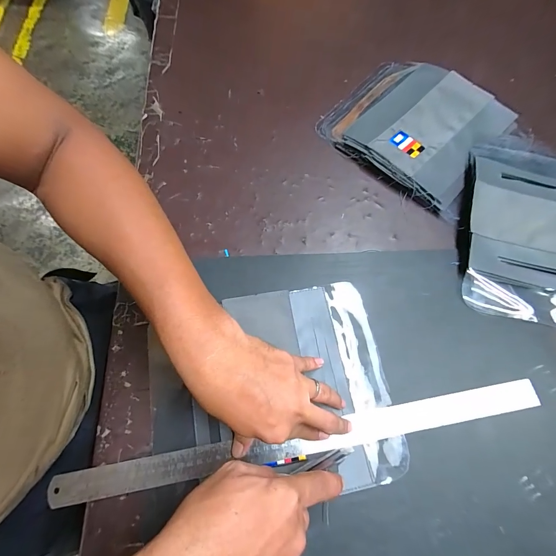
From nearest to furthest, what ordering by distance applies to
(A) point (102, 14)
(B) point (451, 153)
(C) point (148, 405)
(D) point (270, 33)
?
(C) point (148, 405), (B) point (451, 153), (D) point (270, 33), (A) point (102, 14)

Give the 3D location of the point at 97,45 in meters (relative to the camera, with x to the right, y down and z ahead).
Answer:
(-1.098, -1.415, 1.798)

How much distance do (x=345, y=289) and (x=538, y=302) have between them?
0.242 metres

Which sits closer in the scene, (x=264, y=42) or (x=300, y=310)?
(x=300, y=310)

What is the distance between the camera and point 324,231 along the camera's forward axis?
41.0 cm

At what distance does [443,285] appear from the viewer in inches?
15.04

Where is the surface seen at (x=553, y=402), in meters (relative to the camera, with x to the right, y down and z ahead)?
(0.310, 0.140, 0.334)

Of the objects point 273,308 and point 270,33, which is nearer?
point 273,308

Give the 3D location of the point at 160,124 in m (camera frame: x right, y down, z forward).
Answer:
(-0.190, -0.250, 0.480)

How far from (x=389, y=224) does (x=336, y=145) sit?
0.154 metres

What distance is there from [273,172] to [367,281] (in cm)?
21.7

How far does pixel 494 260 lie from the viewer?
0.379 m

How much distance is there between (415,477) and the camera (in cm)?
30.6

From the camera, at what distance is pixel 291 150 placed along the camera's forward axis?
1.541 feet

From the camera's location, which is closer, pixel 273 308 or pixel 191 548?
pixel 191 548

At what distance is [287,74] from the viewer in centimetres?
109.0

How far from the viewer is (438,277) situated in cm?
38.6

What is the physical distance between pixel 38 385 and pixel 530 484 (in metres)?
0.505

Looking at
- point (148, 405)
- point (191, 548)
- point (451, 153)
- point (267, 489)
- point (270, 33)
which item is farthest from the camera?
point (270, 33)

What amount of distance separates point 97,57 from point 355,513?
7.738 feet

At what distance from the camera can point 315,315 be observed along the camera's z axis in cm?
36.6

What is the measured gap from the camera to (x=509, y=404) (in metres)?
0.333

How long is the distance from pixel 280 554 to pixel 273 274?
0.865 ft
